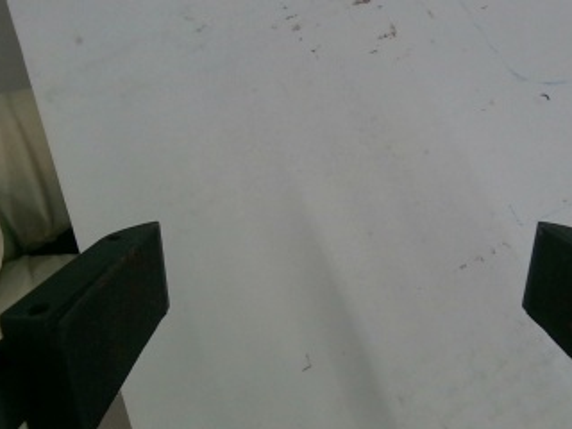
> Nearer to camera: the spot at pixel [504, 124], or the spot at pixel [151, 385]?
the spot at pixel [151, 385]
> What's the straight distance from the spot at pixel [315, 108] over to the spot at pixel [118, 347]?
approx. 21.5 cm
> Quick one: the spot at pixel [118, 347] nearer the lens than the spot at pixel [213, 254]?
yes
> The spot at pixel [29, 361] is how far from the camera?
approx. 6.3 cm
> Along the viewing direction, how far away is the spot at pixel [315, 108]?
approx. 26.1 cm
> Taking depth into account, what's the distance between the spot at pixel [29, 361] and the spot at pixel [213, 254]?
approx. 17.4 cm
